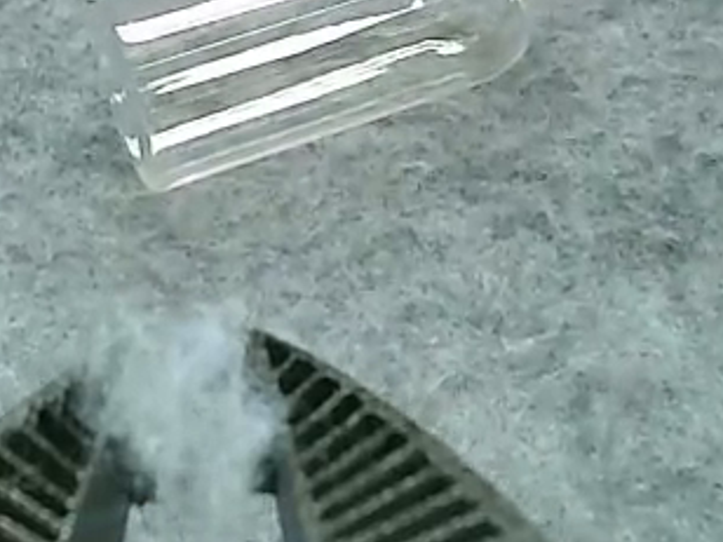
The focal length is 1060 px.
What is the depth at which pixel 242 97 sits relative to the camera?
24.3cm

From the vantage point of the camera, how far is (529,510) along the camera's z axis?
0.211 metres

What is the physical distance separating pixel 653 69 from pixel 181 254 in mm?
122

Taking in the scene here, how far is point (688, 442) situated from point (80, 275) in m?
0.127

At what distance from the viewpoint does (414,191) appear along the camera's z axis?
23.9cm

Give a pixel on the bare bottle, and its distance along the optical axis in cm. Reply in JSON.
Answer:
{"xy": [325, 57], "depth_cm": 25.1}

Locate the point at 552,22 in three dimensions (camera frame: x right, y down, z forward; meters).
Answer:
(0.046, -0.061, 0.266)

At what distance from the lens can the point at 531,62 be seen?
0.259 meters

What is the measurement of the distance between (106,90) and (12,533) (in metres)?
0.162

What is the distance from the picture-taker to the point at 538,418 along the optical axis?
22.0 centimetres

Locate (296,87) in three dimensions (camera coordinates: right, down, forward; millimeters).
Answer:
(-15, -43, 246)

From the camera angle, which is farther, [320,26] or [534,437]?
[320,26]

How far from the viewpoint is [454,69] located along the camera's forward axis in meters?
0.255

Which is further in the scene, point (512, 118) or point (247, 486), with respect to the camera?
point (512, 118)

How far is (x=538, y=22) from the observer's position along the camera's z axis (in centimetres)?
26.6

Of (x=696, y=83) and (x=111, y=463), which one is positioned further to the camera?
(x=696, y=83)

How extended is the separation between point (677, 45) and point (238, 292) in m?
0.125

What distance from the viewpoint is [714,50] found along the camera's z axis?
0.876 feet
